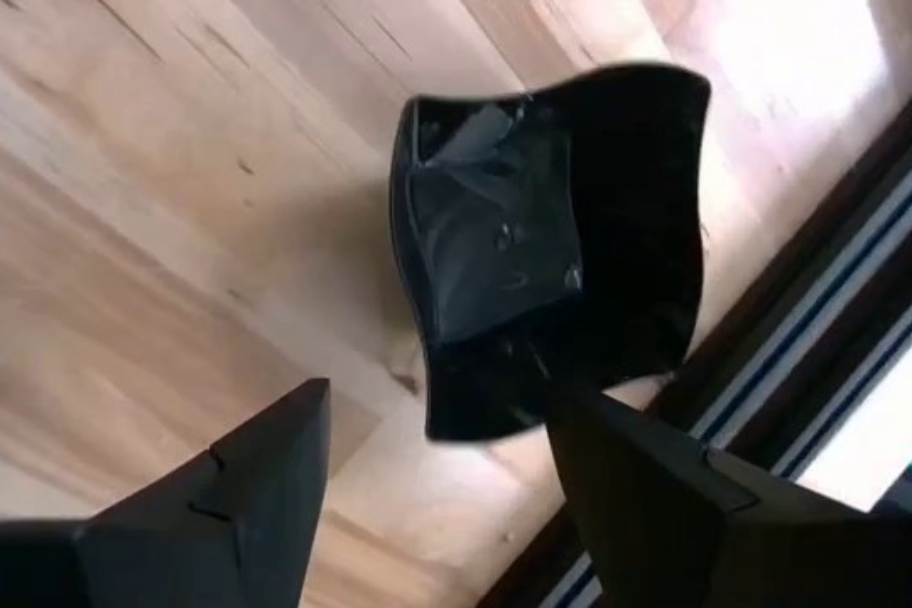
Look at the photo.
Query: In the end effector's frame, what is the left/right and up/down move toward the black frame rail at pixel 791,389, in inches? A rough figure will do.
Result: right by 6 in, down by 2 in
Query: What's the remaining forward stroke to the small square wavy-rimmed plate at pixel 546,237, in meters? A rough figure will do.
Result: roughly 0.06 m
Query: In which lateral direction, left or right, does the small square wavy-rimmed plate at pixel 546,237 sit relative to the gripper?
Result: right
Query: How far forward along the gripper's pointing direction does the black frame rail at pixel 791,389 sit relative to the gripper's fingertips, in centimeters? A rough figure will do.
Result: roughly 9 cm
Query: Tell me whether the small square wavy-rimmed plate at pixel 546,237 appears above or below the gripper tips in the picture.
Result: above
